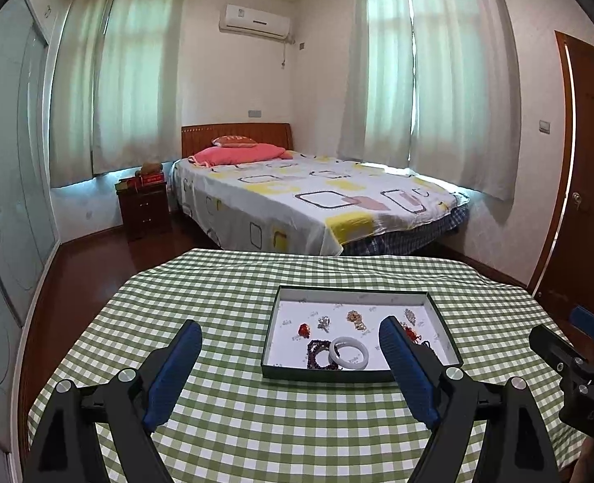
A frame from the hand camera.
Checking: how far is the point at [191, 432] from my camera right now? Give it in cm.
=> 24.3
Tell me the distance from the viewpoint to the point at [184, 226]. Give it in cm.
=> 224.2
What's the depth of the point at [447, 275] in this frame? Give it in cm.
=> 67.1
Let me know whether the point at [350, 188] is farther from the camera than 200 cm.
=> no
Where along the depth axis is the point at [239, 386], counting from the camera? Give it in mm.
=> 328
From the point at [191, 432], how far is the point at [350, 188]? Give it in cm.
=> 121.1
